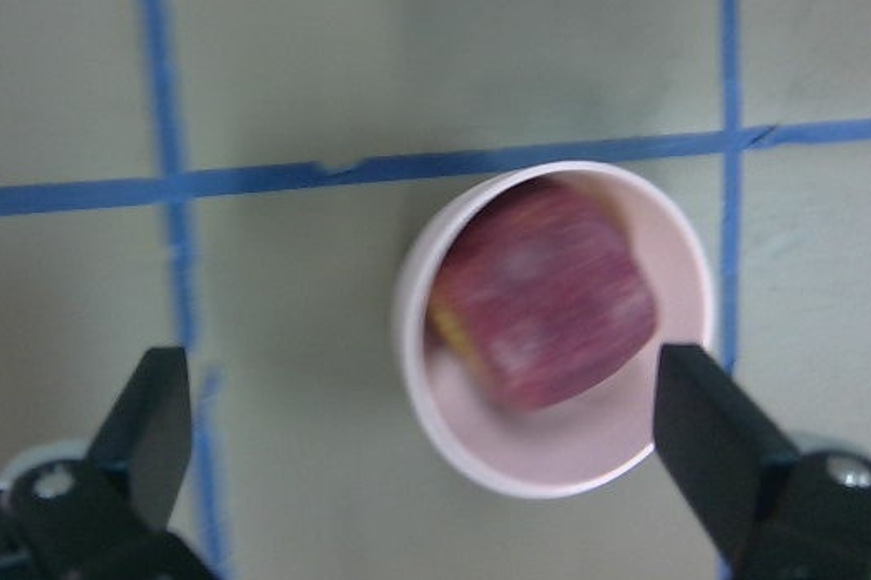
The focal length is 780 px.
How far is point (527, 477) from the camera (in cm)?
27.5
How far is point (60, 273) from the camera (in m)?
0.274
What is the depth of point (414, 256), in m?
0.295
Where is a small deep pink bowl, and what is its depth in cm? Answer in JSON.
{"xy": [567, 447], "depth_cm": 28.9}
